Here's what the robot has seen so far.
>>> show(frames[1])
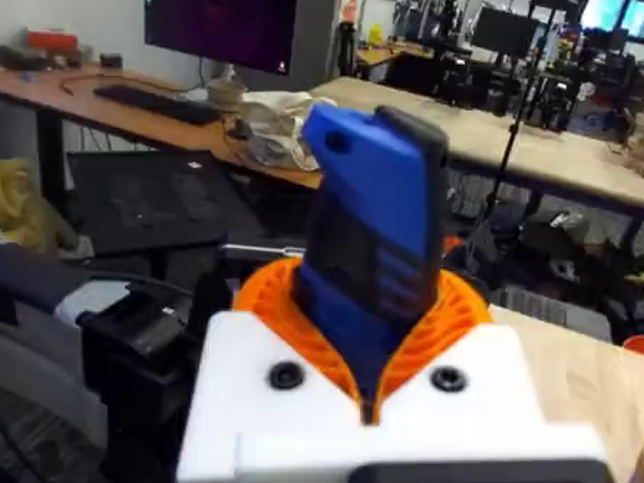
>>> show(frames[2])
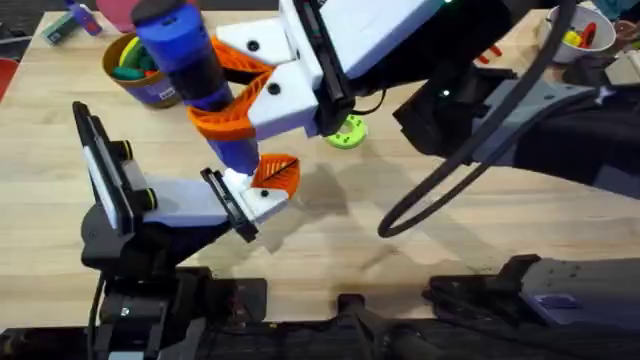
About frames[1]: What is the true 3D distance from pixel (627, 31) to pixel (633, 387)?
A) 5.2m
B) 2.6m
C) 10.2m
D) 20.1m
A
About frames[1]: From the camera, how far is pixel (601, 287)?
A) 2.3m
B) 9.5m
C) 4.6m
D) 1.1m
A
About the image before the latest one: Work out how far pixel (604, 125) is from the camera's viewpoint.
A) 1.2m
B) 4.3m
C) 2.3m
B
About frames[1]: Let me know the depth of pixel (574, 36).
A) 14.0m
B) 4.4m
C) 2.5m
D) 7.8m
B
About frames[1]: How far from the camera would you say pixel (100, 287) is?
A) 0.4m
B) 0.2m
A
